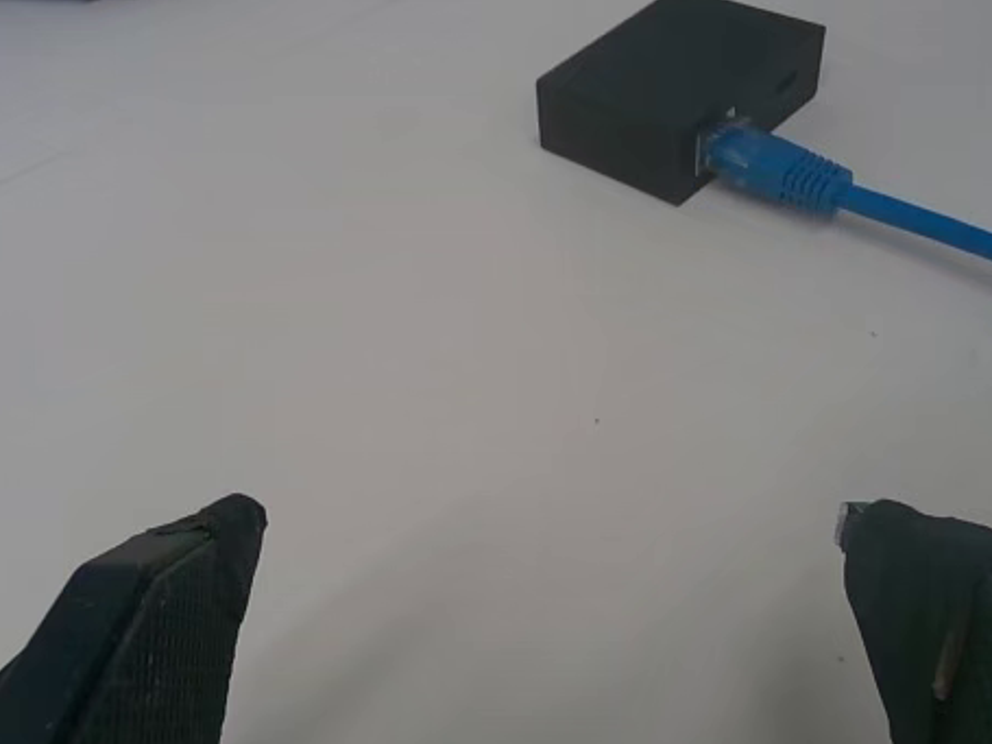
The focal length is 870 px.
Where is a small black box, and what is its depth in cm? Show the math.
Location: (696, 62)
Opposite edges: (583, 163), (770, 13)
Size in pixels = √((770 - 583)² + (163 - 13)²) = 240 px
True size ≈ 6.0 cm
Depth = focal length · true size / size in pixels = 870 · 6.0 / 240 = 21.8 cm
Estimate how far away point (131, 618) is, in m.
0.068
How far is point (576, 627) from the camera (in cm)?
13.2
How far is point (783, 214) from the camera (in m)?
0.192
